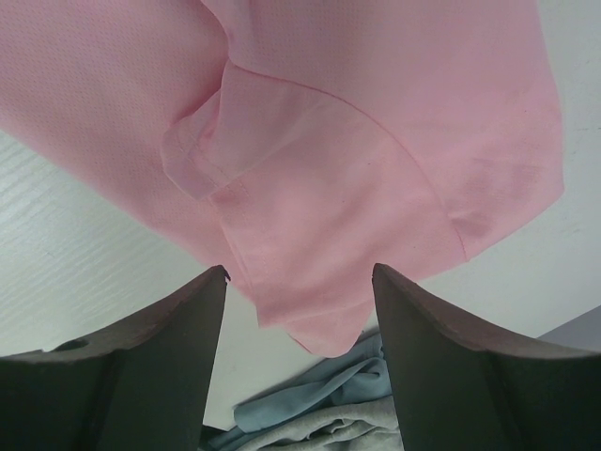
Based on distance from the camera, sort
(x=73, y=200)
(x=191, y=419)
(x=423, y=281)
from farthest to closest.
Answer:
(x=423, y=281) > (x=73, y=200) > (x=191, y=419)

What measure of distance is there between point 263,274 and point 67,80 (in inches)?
5.27

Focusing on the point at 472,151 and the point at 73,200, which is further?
the point at 472,151

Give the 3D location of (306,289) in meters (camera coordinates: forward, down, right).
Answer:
(0.220, 0.036, 0.003)

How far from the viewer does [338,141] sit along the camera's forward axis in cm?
17.3

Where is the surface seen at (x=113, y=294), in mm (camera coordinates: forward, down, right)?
(209, 37, -108)

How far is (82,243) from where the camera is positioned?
18.2cm

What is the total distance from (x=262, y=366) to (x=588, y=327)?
407 millimetres

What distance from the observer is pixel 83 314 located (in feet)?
0.698

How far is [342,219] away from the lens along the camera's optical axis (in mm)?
204

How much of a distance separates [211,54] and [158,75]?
0.022 m

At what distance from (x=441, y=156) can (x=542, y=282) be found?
231mm

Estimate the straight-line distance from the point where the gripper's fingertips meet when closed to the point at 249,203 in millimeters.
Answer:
54

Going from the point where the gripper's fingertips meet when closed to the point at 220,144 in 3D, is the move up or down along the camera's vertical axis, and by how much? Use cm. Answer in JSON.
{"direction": "up", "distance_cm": 5.2}

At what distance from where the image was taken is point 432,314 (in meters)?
0.091

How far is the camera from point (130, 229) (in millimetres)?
184

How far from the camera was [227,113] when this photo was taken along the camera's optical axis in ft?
0.457

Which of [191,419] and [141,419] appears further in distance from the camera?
[191,419]

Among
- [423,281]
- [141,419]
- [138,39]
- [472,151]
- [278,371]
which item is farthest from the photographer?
[278,371]

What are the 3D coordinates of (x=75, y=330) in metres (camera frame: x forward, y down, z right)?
(0.219, 0.060, -0.137)

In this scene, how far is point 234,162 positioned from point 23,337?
173mm

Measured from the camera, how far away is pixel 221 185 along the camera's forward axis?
15.6cm

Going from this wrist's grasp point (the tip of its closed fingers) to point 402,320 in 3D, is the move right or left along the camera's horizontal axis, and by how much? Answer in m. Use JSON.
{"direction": "right", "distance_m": 0.031}

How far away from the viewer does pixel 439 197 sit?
0.700ft

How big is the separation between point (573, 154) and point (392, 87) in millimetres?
156

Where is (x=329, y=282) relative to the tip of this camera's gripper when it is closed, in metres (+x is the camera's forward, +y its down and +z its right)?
(0.071, 0.013, 0.018)

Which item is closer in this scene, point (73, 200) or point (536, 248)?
point (73, 200)
